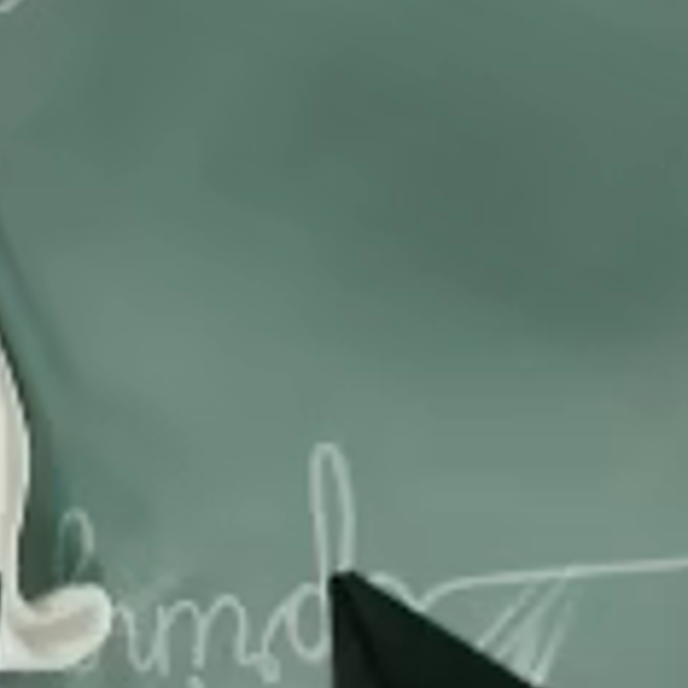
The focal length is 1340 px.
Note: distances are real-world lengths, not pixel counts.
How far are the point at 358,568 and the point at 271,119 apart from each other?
7.9 cm

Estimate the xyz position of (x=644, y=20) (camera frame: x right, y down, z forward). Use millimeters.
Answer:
(37, -40, 173)

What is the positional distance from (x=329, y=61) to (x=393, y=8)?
0.013 m

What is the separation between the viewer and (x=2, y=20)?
8.93 inches

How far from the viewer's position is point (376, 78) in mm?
195

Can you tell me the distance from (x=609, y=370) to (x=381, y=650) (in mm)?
54

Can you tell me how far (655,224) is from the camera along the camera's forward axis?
0.183 meters

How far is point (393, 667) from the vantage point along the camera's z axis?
0.164m

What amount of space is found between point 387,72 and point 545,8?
0.99 inches

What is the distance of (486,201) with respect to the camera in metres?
0.194

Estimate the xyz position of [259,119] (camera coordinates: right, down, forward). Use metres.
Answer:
(-0.013, -0.035, 0.208)

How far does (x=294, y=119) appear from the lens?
204 mm

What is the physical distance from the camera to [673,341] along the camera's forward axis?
188 millimetres

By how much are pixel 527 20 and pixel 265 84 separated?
0.043 meters

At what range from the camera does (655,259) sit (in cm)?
18.5

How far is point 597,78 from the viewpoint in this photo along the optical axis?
0.587ft

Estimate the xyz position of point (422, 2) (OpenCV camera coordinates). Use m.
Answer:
(0.011, -0.047, 0.187)
